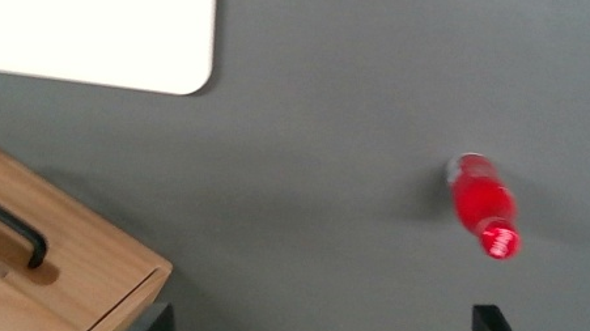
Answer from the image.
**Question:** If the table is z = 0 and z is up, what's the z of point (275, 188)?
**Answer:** Its height is 0mm.

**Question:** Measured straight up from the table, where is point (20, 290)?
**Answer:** Its height is 165mm.

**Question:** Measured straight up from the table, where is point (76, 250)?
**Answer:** It's 75mm up.

